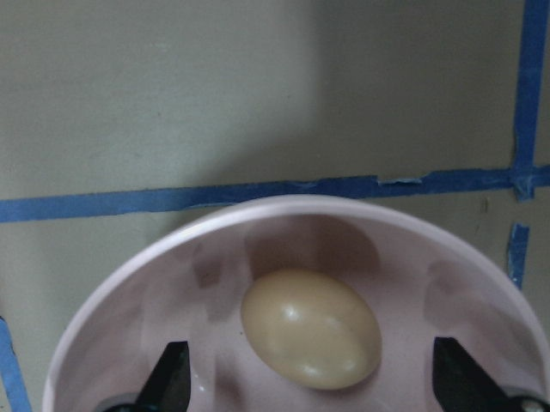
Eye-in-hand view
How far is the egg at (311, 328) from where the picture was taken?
About 14.6 cm.
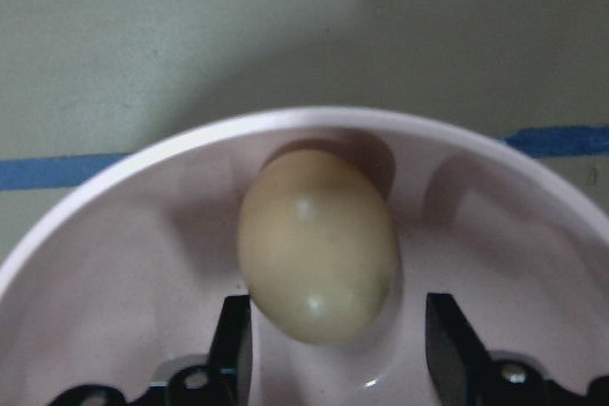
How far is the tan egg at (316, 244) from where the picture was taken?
About 14.0 cm.
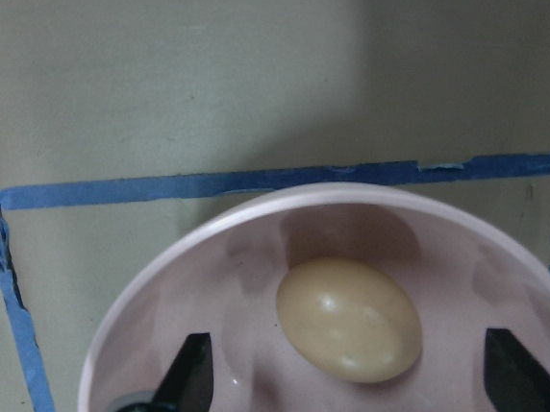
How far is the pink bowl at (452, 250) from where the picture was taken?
About 17.0 cm.
